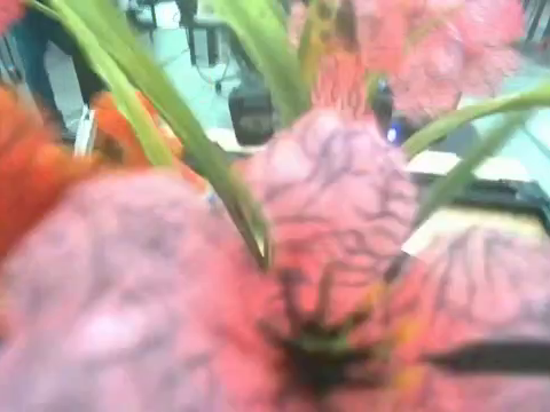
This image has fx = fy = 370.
depth reading for point (527,192) - 58.3 centimeters
range to point (537,378) - 5.0 centimeters
Distance (point (539,232), point (515,195)) - 7.5 centimeters
point (523,144) vs point (539,232) closest - point (539,232)
point (515,195) depth - 57.9 centimeters
